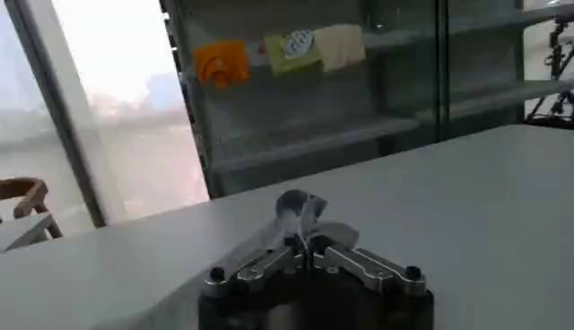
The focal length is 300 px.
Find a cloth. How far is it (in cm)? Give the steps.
Position in the image: (339, 42)
Opposite edges: (335, 25), (345, 67)
Size in the image = sqrt((345 - 335)^2 + (67 - 25)^2) = 43 px
Actual size: about 15.8 cm
Depth = focal length * actual size / size in the image = 300 * 15.8 / 43 = 110.2 cm
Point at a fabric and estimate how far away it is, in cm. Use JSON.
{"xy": [283, 65], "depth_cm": 106.7}
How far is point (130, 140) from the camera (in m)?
1.58
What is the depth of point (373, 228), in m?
0.41
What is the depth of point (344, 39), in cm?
111.7
